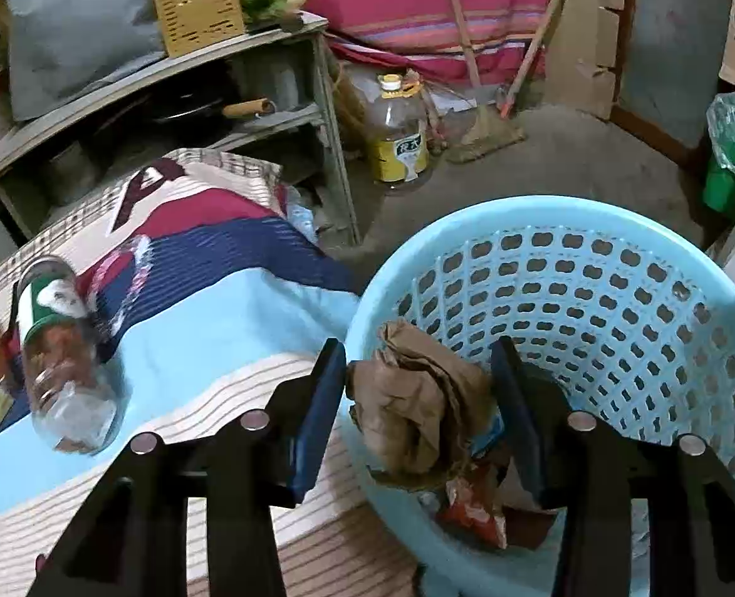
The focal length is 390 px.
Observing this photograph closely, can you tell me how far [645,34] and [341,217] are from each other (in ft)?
4.12

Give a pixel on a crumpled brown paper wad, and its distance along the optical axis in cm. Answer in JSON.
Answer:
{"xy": [417, 406], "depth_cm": 10.1}

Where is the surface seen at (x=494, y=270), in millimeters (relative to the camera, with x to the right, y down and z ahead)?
(90, -19, 266)

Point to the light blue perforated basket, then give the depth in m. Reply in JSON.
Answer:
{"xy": [605, 287], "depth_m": 0.256}

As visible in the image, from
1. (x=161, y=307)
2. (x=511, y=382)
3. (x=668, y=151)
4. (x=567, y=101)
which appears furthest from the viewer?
(x=567, y=101)

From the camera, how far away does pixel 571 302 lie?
0.28 meters

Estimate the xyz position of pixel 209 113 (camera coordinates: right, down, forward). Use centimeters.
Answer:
(-30.8, -33.5, 62.7)

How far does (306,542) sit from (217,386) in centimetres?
8.6

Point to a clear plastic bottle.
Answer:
(63, 356)

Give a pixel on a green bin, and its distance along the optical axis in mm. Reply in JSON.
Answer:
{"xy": [730, 149], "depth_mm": 531}

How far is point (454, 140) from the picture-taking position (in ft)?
3.87

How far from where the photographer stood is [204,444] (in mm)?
78

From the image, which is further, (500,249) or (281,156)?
(281,156)

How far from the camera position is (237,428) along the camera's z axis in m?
0.08

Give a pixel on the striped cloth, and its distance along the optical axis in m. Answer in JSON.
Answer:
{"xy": [198, 306], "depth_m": 0.214}

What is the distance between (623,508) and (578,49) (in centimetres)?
165.8

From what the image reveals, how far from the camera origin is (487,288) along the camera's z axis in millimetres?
278

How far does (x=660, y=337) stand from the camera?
230 millimetres

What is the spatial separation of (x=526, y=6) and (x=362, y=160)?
0.85 meters

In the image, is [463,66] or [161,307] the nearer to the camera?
[161,307]

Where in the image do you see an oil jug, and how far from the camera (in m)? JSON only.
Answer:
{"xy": [398, 136], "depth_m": 0.948}

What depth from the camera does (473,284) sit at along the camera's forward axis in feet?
0.88

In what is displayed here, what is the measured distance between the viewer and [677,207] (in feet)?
2.94
